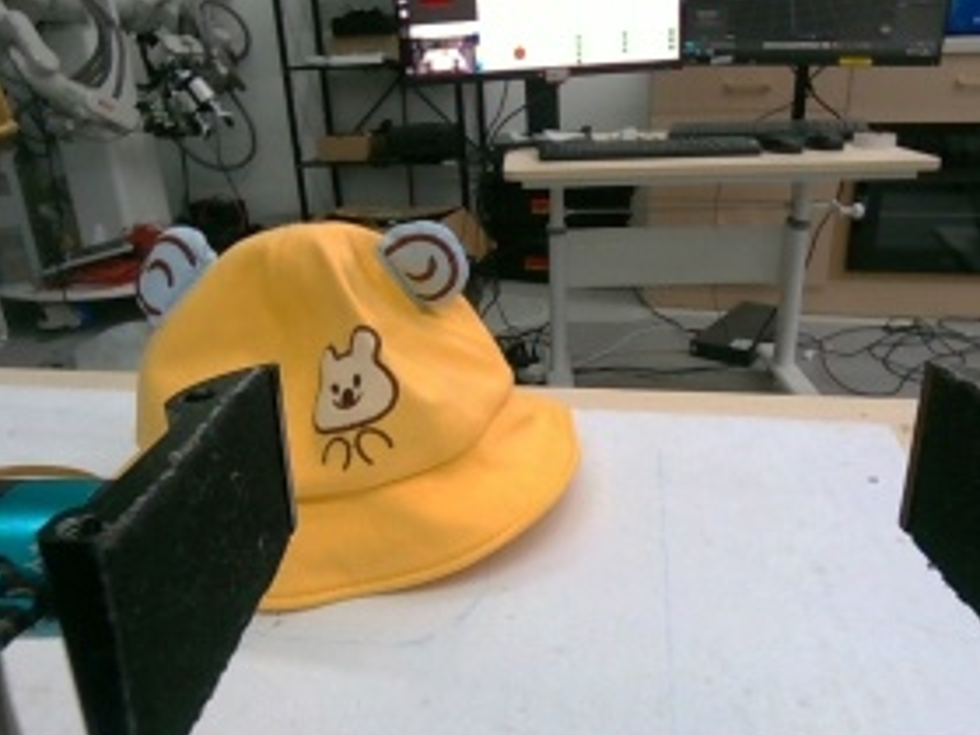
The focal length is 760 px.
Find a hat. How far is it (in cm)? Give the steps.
Position in the image: (432, 449)
Edges: (235, 246), (452, 572)
Span in pixels = sqrt((452 - 235)^2 + (572 - 246)^2) = 392 px
Real span ≈ 16.4 cm
Distance = focal length * real span / span in pixels = 760 * 16.4 / 392 = 31.8 cm
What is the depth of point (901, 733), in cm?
23.2
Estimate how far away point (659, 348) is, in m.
2.400
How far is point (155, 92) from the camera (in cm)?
282.4
